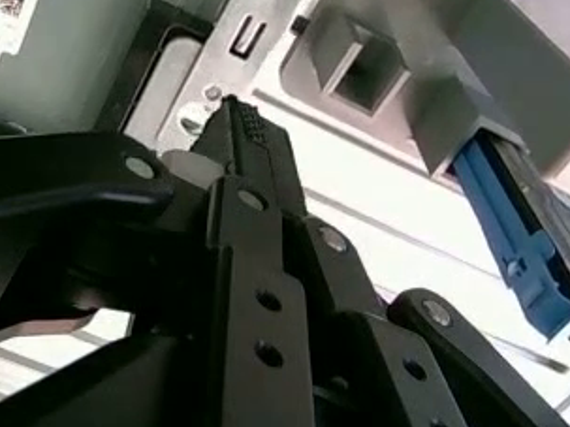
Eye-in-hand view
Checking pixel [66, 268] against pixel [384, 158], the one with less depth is pixel [66, 268].
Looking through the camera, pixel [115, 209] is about 10.5 cm away.
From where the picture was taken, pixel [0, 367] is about 44.7 cm away.
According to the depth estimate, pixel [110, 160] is 11.0 cm from the camera.
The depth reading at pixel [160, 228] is 10.9 cm.
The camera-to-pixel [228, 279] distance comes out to 9.5 cm.
